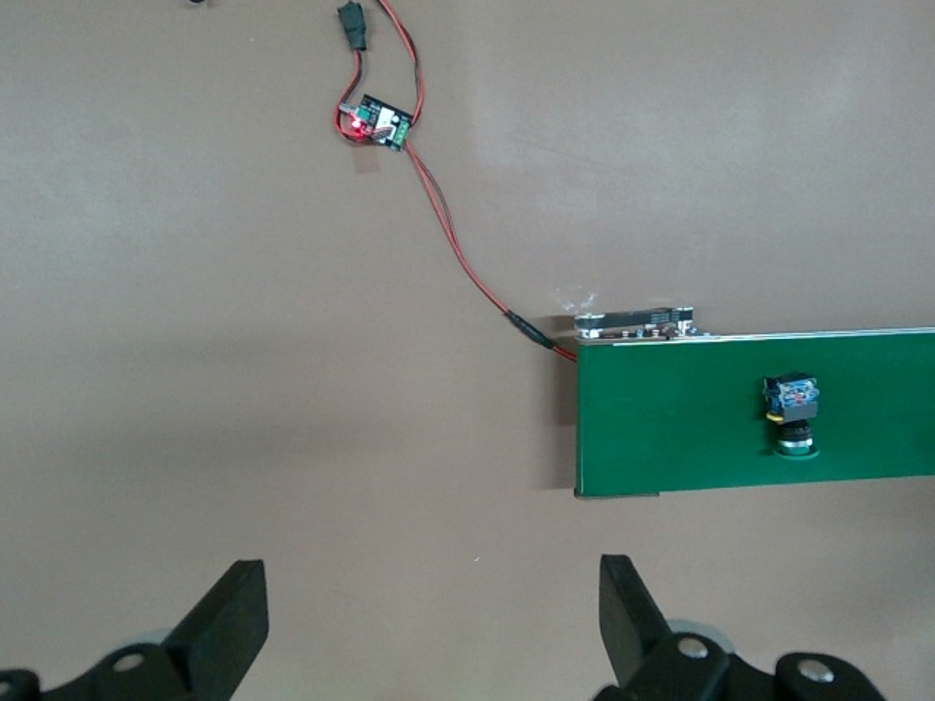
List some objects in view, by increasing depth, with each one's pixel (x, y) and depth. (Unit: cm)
- small green circuit board: [389, 126], 52.3 cm
- green board: [655, 416], 53.5 cm

